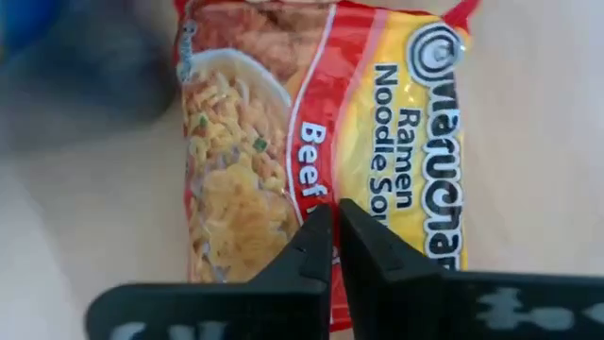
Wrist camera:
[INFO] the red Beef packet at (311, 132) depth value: 0.10 m.
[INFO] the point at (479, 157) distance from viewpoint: 0.13 m.
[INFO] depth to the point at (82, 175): 0.12 m.
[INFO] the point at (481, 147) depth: 0.13 m.
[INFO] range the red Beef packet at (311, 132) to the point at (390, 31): 0.04 m.
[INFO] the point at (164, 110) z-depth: 0.12 m.
